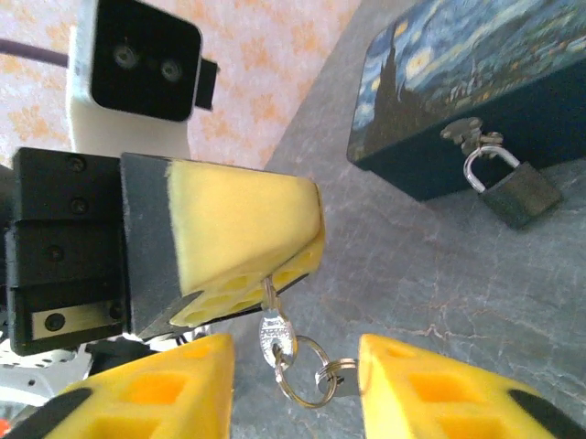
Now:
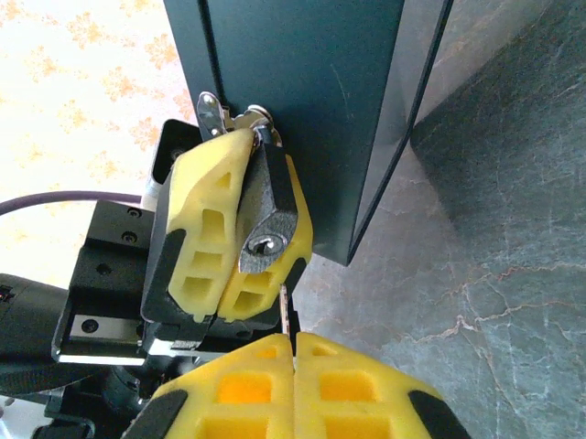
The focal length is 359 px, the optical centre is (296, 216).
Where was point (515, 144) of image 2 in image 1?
[517, 226]
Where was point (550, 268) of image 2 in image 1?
[514, 322]
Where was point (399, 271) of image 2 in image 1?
[384, 270]
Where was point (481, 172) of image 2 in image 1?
[483, 231]
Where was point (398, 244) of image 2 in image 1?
[388, 248]
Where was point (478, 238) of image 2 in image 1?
[465, 277]
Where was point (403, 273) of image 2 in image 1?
[387, 273]
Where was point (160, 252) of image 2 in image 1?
moved
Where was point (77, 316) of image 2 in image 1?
moved
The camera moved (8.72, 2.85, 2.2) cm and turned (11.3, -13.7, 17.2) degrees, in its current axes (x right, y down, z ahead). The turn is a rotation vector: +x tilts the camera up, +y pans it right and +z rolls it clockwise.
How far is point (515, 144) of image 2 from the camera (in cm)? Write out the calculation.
Same point in image 1: (517, 226)
Lens distortion: small
With the camera's turn undone = (517, 226) rotated by (-11.3, 13.7, -17.2) degrees = (663, 211)
Disparity in x = 663 - 515 = 148 px
Pixels from centre = 663 - 296 = 367 px
Depth = (focal length * move right - pixels from centre * move ahead) / disparity = (359 * 8.72 - 367 * 2.2) / 148 = (3130.48 - 807.4) / 148 = 2323.08 / 148 = 15.7 cm
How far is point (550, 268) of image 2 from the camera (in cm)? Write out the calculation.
Same point in image 1: (514, 322)
Lens distortion: small
With the camera's turn undone = (514, 322) rotated by (-11.3, 13.7, -17.2) degrees = (721, 330)
Disparity in x = 721 - 550 = 171 px
Pixels from centre = 721 - 296 = 425 px
Depth = (focal length * move right - pixels from centre * move ahead) / disparity = (359 * 8.72 - 425 * 2.2) / 171 = (3130.48 - 935) / 171 = 2195.48 / 171 = 12.8 cm
